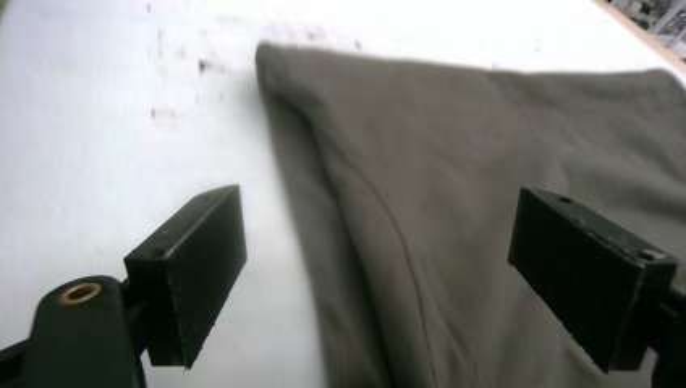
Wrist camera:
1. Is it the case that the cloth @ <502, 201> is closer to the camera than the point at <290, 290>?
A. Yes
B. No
B.
